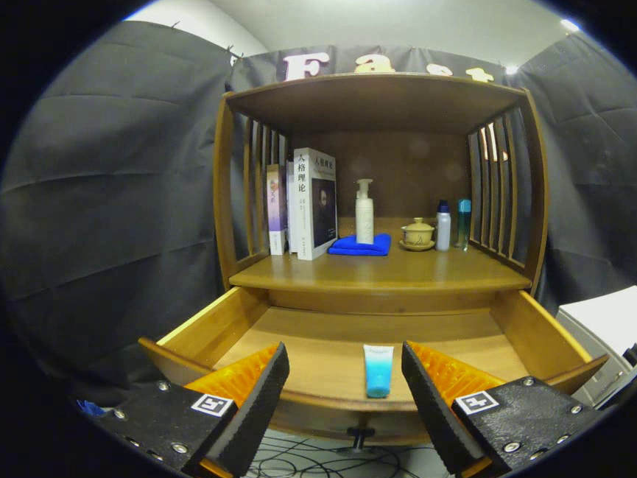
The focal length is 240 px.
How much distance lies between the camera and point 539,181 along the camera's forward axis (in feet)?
0.783

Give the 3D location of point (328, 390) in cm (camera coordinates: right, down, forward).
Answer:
(0.7, 23.2, 26.2)

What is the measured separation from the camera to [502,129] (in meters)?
0.350

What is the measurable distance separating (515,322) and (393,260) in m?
0.285

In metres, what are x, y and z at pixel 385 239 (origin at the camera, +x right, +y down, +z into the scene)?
(0.172, 0.002, 0.605)

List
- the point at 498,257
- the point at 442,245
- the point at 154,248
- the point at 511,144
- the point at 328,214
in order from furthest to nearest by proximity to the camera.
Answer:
the point at 154,248
the point at 328,214
the point at 442,245
the point at 498,257
the point at 511,144

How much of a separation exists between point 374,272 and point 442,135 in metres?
0.510

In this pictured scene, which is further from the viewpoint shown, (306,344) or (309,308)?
(309,308)

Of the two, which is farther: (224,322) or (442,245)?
(442,245)

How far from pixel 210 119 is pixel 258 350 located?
1.161m

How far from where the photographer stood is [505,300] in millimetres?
322

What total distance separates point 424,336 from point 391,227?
39.5 centimetres

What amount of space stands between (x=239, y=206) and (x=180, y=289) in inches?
19.48

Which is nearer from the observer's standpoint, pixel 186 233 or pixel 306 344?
pixel 306 344

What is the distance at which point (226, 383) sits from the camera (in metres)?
0.095

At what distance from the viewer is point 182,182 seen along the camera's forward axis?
0.903 m

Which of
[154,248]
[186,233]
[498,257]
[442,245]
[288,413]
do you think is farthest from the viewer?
[186,233]

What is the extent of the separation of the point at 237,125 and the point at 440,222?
1041mm

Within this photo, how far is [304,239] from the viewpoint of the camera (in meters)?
0.513

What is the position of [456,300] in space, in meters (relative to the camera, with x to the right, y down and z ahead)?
(0.268, 0.137, 0.401)

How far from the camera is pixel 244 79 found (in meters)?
1.013

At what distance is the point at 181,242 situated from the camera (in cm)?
91.3

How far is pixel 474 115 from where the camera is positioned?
0.376 meters
